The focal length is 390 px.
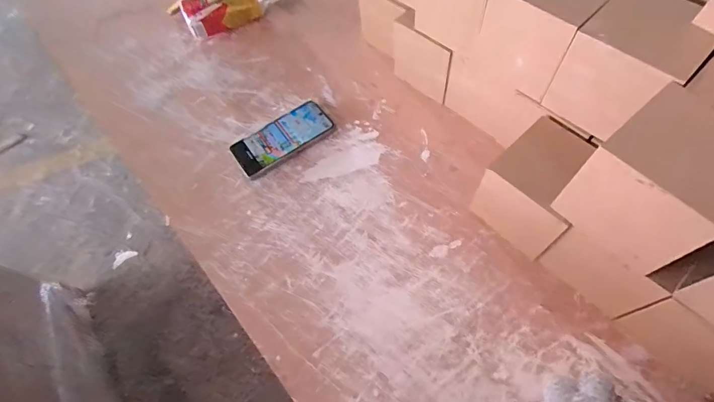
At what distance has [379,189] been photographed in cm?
55.8

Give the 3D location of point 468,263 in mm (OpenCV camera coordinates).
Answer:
(148, 83, 518)

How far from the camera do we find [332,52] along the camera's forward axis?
0.69 meters

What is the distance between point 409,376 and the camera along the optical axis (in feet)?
1.50

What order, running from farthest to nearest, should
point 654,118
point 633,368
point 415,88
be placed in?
point 415,88 → point 633,368 → point 654,118

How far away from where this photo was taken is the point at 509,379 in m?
0.45

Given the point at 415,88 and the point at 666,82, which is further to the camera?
the point at 415,88

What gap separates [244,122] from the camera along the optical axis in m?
0.65

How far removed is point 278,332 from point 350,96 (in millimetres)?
398

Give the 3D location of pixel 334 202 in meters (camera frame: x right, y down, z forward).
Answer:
(-0.032, 0.002, 0.562)

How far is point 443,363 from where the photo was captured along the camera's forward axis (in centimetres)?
45.6

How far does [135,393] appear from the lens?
115.9 cm

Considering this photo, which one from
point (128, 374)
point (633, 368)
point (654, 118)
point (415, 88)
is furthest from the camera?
point (128, 374)

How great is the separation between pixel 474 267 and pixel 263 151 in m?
0.36

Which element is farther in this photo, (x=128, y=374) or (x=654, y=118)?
(x=128, y=374)

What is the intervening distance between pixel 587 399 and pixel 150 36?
2.948 ft

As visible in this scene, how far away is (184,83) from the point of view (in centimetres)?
67.4

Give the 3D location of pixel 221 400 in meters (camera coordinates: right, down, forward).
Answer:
(-0.406, 0.598, 1.169)

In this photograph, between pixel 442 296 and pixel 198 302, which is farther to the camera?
pixel 198 302

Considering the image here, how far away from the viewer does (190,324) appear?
1.26 metres

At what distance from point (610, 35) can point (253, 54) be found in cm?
53.3

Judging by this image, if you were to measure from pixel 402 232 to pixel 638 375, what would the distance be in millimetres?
318

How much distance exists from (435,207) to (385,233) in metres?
0.08
